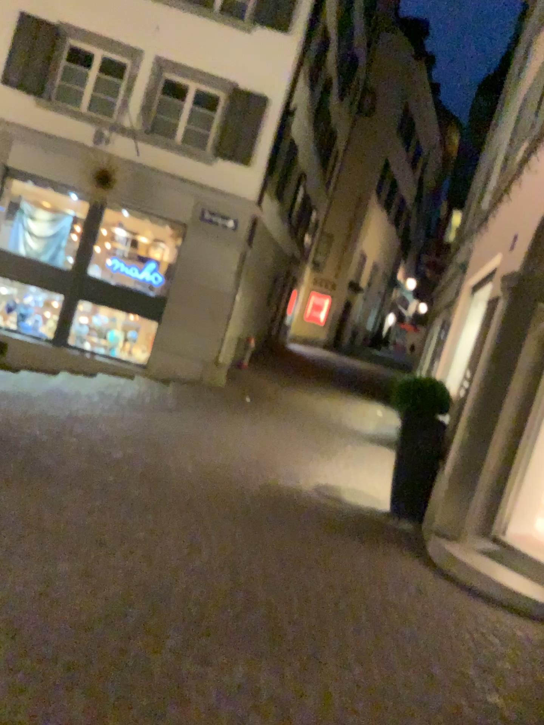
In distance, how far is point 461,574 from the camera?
450 cm

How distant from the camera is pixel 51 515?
376 cm

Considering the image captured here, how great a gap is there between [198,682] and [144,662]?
8.8 inches

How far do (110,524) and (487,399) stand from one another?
309cm

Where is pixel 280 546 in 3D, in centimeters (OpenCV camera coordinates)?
(7, 133, 422)

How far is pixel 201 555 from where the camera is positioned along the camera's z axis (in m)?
3.69

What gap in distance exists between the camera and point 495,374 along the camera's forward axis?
4.91 meters

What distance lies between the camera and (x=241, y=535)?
4.26 meters

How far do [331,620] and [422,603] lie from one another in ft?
2.92

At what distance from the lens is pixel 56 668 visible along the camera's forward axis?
7.04 feet

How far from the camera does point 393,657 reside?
2.91 metres

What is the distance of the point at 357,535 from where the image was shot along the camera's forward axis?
4.96m

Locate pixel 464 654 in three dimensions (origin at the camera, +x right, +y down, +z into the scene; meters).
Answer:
(1.00, 1.55, 3.16)

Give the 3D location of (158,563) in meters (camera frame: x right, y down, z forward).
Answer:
(-0.63, 1.17, 3.39)

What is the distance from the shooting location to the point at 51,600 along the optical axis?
8.72 ft
